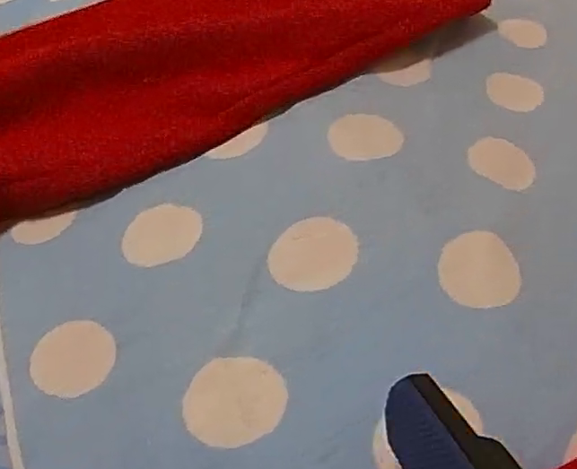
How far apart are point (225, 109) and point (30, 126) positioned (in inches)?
3.57

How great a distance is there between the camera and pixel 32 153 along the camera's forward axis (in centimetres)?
22.0

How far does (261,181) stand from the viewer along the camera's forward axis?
215 millimetres

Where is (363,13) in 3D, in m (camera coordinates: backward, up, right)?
(-0.256, 0.107, 0.041)

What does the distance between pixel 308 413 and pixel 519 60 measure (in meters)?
0.206

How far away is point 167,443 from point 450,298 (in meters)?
0.101

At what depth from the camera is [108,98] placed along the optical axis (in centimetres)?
23.8

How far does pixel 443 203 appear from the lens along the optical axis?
0.203 m

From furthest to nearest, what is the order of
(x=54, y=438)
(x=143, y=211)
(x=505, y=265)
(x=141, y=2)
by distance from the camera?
1. (x=141, y=2)
2. (x=143, y=211)
3. (x=505, y=265)
4. (x=54, y=438)

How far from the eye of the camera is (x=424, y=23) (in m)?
0.260

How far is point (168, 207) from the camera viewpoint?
0.695 ft

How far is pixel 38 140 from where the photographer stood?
22.4 cm

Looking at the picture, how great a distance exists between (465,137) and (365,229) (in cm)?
6.7

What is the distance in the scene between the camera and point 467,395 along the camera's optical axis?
0.158 m

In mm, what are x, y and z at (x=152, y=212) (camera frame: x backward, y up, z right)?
(-211, 8, -53)

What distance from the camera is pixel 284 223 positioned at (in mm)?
202

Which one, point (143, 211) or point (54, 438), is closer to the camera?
point (54, 438)

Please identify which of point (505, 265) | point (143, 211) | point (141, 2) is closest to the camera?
point (505, 265)

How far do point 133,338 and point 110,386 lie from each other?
0.019 metres

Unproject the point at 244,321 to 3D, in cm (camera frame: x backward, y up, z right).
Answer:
(-17.9, -2.8, -1.4)

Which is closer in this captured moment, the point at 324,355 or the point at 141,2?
the point at 324,355

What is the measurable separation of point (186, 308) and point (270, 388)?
0.138 ft

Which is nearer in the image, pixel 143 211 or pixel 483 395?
pixel 483 395
